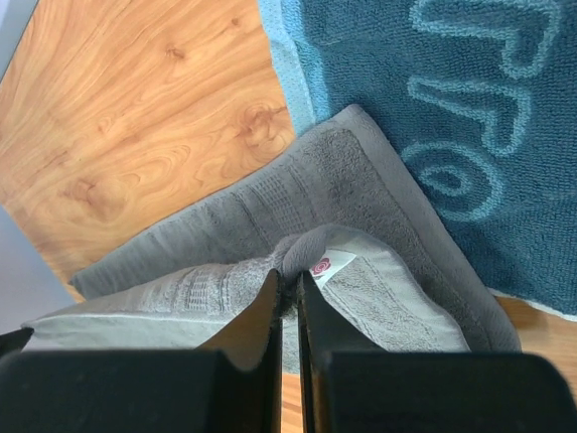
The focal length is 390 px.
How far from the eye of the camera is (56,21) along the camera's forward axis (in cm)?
29.3

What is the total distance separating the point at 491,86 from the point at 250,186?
0.500 feet

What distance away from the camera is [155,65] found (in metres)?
0.25

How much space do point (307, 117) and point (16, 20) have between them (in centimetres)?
29.4

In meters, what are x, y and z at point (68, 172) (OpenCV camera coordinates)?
(-0.249, -0.050, 0.445)

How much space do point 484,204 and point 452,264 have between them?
35mm

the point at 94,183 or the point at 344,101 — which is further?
the point at 94,183

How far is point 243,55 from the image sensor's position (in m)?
0.21

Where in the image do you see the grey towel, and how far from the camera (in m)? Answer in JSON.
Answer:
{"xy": [281, 196], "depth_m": 0.235}

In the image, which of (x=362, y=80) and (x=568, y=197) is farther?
(x=362, y=80)

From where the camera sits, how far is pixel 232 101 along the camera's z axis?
9.03 inches

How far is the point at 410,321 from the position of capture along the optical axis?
7.64 inches

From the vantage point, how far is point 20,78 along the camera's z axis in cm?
38.6

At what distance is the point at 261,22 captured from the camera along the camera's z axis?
0.622 ft

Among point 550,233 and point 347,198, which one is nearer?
point 550,233

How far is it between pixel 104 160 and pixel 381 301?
300 mm

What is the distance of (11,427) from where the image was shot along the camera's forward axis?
30 mm

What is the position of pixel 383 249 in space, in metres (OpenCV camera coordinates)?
(0.044, 0.015, 0.178)
